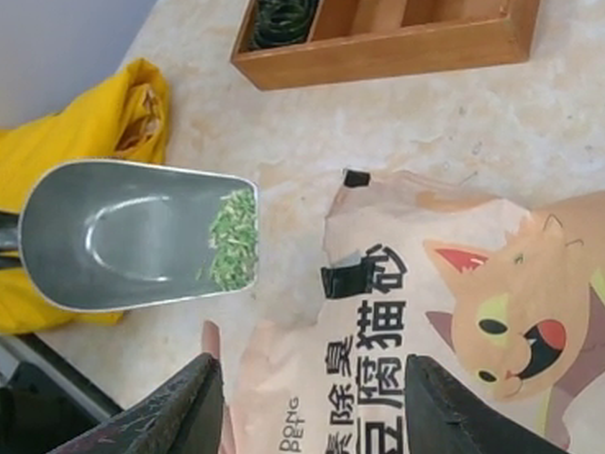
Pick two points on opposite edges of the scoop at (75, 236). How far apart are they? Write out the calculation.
True span: about 8.0 cm
Endpoints: (66, 308), (85, 159)
Apparent span = sqrt((85 - 66)^2 + (308 - 159)^2) = 150 px
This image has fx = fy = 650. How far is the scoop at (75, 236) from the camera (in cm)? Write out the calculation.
Distance from the camera = focal length * true span / apparent span = 650 * 8.0 / 150 = 34.7 cm
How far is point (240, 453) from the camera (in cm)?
37.5
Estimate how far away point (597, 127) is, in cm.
42.7
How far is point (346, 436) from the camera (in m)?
0.339
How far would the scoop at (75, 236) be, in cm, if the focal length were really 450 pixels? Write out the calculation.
Distance from the camera = focal length * true span / apparent span = 450 * 8.0 / 150 = 24.0 cm
